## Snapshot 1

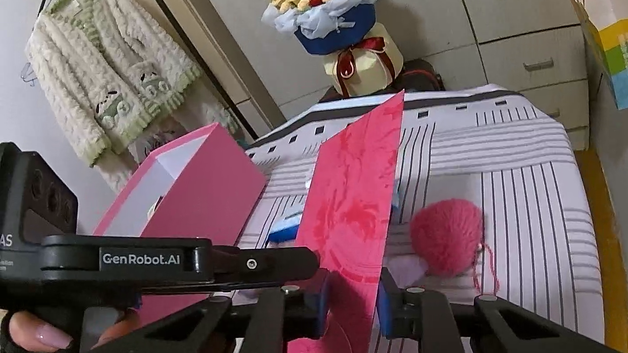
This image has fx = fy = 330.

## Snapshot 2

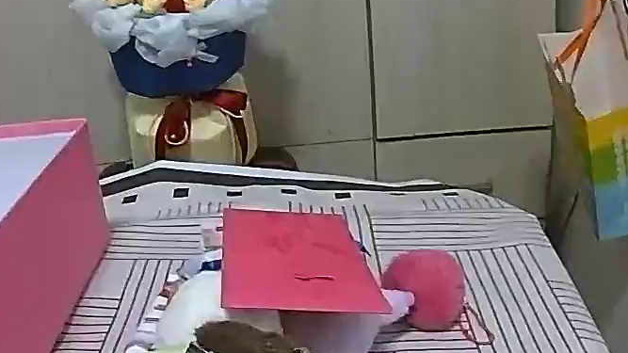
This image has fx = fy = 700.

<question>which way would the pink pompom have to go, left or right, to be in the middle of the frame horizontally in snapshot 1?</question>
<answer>left</answer>
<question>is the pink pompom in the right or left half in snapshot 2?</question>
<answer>right</answer>
